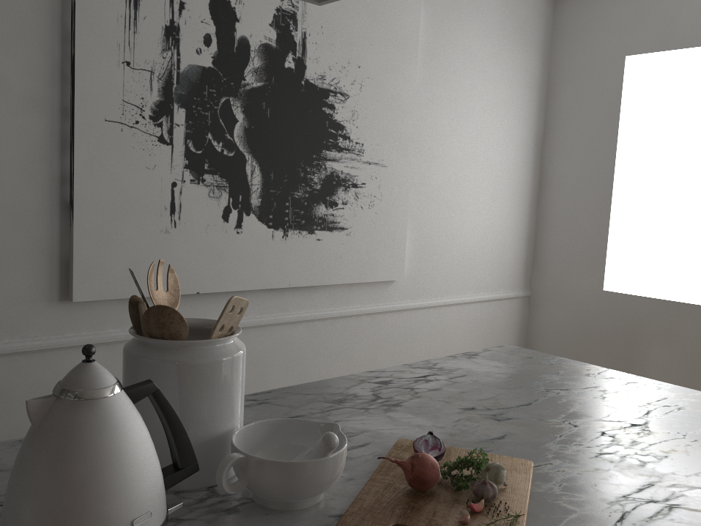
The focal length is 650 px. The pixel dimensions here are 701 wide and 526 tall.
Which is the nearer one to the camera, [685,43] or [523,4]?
[685,43]

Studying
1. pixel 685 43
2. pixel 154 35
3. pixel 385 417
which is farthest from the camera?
pixel 685 43

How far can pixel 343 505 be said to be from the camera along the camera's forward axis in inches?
34.4

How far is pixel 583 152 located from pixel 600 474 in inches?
116

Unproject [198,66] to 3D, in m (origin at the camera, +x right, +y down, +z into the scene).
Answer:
(-0.54, -0.69, 2.29)

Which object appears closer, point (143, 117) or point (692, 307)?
point (143, 117)

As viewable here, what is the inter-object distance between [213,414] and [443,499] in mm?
334

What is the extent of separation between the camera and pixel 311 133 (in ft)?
8.71

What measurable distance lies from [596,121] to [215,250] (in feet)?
7.60

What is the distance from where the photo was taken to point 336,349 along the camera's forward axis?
116 inches

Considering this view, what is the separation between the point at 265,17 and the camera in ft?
8.03

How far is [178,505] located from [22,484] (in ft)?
0.63

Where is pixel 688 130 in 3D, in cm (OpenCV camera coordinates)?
(188, -73, 362)

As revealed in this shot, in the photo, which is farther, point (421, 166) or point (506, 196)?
point (506, 196)

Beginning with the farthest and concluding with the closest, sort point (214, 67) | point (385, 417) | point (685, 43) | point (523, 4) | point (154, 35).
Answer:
point (523, 4) > point (685, 43) > point (214, 67) > point (154, 35) > point (385, 417)

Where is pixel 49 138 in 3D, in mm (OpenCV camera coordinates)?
(-943, -389, 2029)

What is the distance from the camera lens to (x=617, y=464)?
107 centimetres

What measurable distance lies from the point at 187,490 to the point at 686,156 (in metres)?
3.58

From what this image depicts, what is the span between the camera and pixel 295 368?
2793 millimetres

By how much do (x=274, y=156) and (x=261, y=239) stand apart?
0.33 meters

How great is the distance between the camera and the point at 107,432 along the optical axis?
2.24ft

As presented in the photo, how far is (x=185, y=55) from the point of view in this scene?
2.26 metres

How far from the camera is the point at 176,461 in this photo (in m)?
0.79
